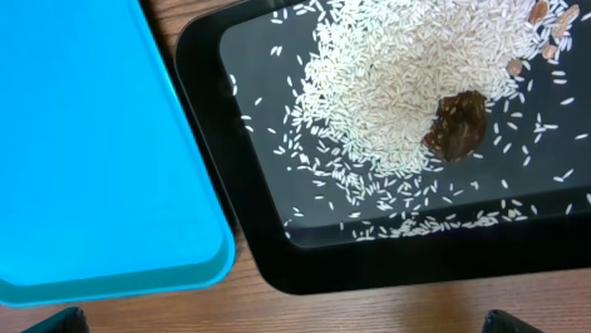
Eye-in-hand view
the spot at pixel 285,324 camera distance ... 346 mm
less depth (the spot at pixel 477,35 vs the spot at pixel 290,127) ... the spot at pixel 477,35
the spot at pixel 192,255 distance from lens ... 332 mm
